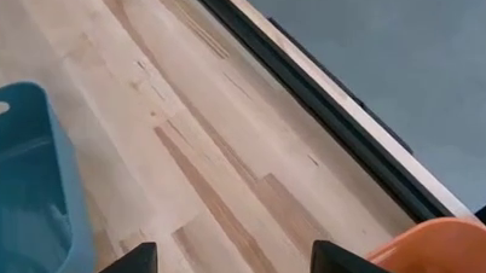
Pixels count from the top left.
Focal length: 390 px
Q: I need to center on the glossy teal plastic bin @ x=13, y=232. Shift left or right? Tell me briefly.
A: To line up with the glossy teal plastic bin @ x=13, y=232, the gripper must shift left.
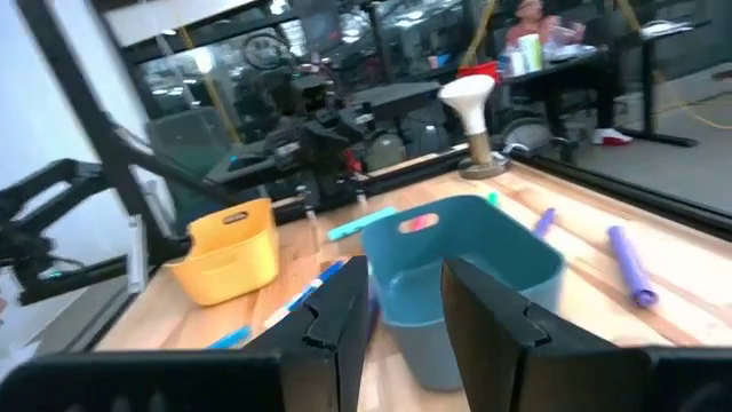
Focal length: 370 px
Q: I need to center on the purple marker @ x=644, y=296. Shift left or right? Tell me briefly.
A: To line up with the purple marker @ x=644, y=296, the gripper must shift right.
